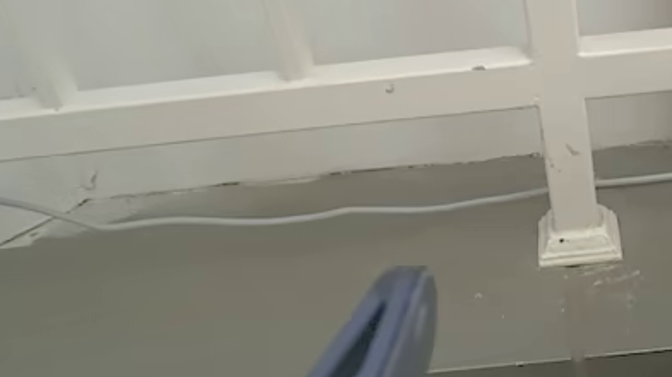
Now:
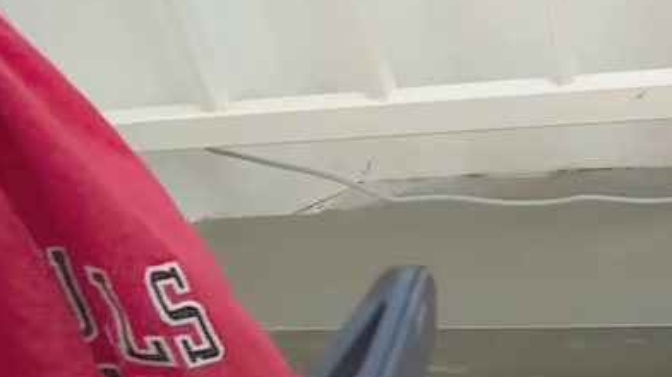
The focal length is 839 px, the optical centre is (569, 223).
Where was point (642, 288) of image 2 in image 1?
hidden
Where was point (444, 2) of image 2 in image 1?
out of view
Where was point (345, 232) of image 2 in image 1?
[51, 270]
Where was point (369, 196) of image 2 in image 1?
[89, 220]
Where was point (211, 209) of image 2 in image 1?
out of view
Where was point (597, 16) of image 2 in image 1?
out of view
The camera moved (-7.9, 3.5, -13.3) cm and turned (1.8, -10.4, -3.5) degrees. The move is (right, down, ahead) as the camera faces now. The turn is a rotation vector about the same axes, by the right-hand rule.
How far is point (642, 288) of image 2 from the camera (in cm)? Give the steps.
Same point in image 1: hidden, so can't triangulate
Estimated depth ≈ 81.3 cm
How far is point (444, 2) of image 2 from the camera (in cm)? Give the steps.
Same point in image 1: out of view, so can't triangulate
Estimated depth ≈ 103.8 cm
